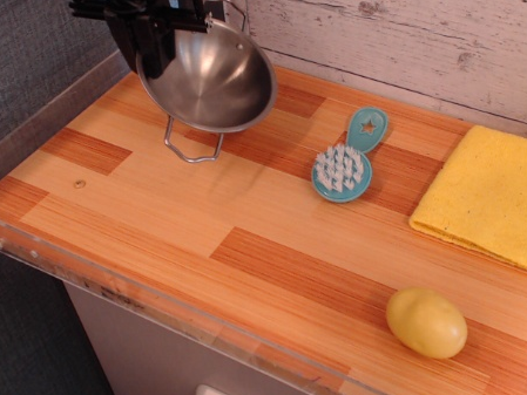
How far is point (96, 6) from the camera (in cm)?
47.7
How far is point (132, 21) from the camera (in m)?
0.48
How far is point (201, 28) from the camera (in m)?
0.46
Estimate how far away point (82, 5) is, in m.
0.48
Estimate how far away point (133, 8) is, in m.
0.47
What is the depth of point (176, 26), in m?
0.47
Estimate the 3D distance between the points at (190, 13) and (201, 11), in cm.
1.0
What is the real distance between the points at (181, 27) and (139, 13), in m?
0.03
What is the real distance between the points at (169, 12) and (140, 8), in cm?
2.2
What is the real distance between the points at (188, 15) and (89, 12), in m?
0.07
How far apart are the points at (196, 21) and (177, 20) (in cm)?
1.4
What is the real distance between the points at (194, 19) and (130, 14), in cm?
4.7
